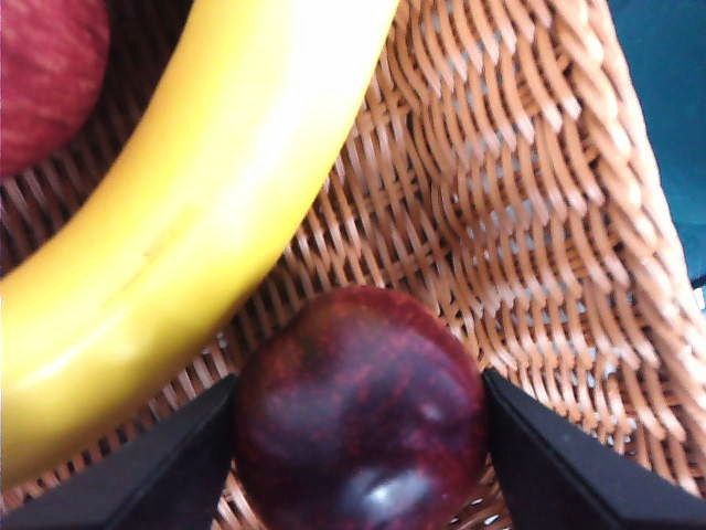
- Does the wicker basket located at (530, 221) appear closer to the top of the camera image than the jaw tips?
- Yes.
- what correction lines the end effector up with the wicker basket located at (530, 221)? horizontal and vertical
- Centering the claw on the wicker basket located at (530, 221) means moving it 42 millimetres right and 36 millimetres up.
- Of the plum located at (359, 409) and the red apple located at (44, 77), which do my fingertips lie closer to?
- Measured against the plum located at (359, 409) and the red apple located at (44, 77), the gripper tips sit closer to the plum.
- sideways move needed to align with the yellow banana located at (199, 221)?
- Measured left/right from the fingertips, the yellow banana located at (199, 221) sits 34 millimetres left.
